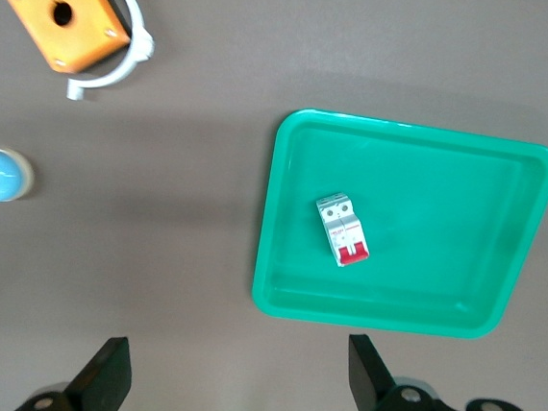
Distance of pixel (x=466, y=210) from the lens?
Options: 0.471 m | 0.222 m

0.471 m

At what distance from the camera does pixel (x=250, y=234) appear?
Options: 0.820 m | 0.271 m | 0.155 m | 0.471 m

0.471 m

Which object lies further away from the lens, pixel (x=476, y=237) or pixel (x=74, y=400)?
Options: pixel (x=476, y=237) | pixel (x=74, y=400)

pixel (x=476, y=237)

Looking at this photo, what's the depth of pixel (x=310, y=178)?
Options: 0.120 m | 0.871 m | 0.232 m | 0.450 m

0.450 m

